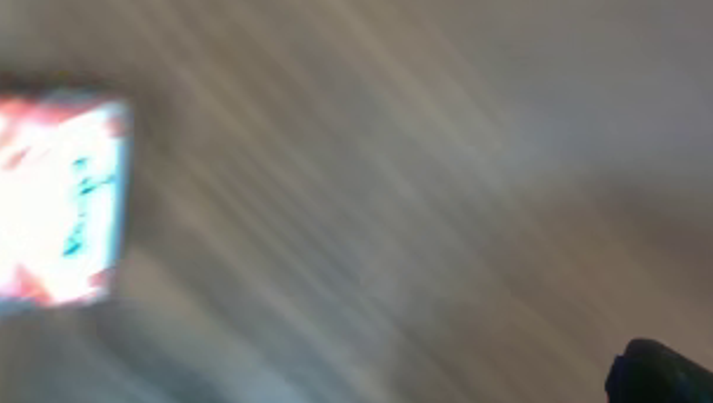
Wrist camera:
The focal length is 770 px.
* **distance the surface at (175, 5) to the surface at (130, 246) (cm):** 7.5
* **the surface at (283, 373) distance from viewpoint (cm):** 26.3
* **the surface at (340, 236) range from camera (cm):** 25.1
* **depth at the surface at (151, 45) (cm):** 20.9
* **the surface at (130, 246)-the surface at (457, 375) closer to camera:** surface at (130, 246)
